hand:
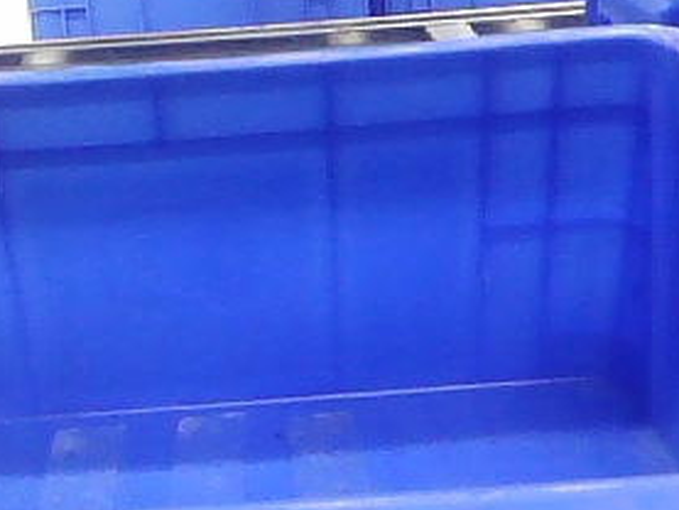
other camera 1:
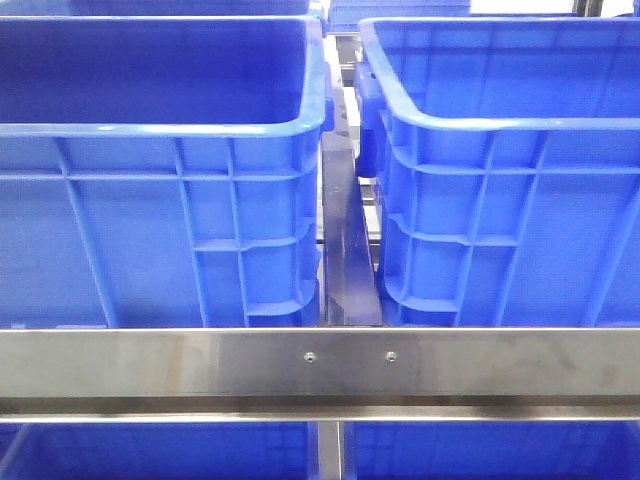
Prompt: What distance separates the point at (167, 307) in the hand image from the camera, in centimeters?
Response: 51.4

